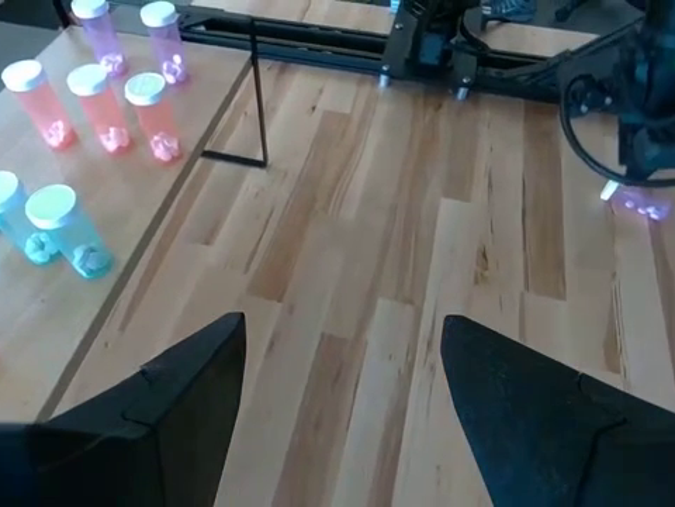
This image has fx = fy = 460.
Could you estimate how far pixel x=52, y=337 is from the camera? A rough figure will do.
25 cm or so.
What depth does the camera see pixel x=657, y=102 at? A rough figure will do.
Maybe 39 cm.
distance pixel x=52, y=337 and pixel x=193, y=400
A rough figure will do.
24 cm or so.
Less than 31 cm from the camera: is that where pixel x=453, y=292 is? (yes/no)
No.
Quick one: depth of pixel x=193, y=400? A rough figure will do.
The depth is 7 cm.
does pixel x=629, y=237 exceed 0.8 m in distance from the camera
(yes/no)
No.
